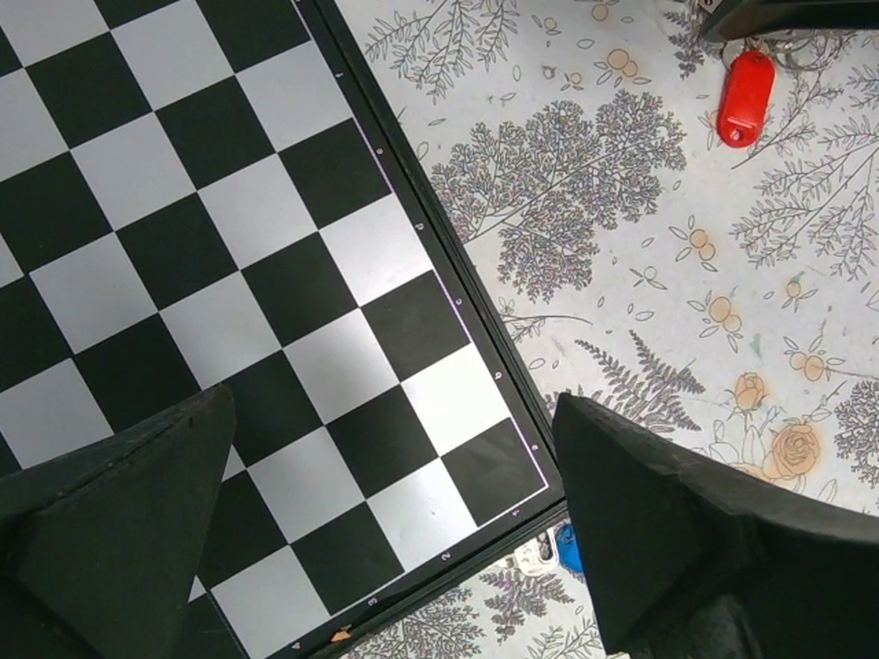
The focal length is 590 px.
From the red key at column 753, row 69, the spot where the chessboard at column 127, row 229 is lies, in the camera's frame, 28.3cm left, 9.1cm down and 6.1cm back.
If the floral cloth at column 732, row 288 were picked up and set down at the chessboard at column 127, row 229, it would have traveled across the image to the left.
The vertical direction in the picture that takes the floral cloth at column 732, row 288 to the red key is up.
